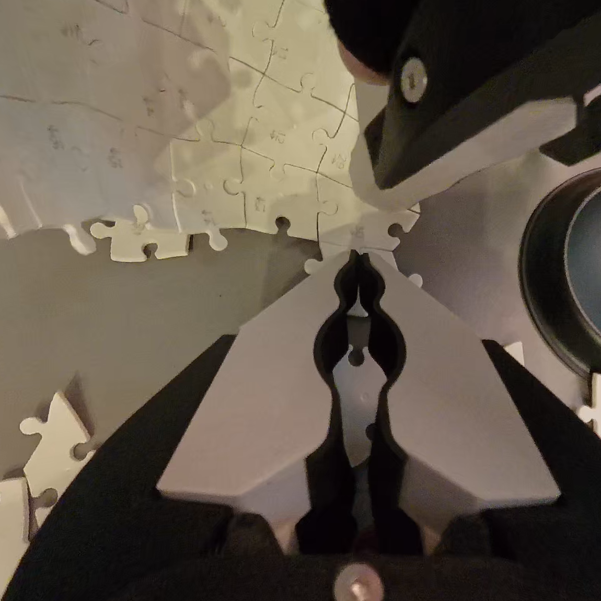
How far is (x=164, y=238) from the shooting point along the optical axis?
6.31 inches

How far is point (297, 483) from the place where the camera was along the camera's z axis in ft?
0.23

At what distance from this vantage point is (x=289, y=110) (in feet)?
0.48

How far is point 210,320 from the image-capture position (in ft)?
0.50

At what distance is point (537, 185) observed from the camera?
15.3 centimetres

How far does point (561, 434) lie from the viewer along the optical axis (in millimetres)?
68

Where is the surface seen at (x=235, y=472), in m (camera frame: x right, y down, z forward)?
(-0.010, 0.028, 0.069)

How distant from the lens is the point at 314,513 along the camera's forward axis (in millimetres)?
134

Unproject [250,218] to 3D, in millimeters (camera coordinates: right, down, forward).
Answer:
(-16, -29, 152)

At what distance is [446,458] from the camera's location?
0.07 m

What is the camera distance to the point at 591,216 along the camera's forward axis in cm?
13.6

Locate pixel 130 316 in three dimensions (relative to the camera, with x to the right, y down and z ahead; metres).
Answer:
(-0.058, 0.006, 0.157)
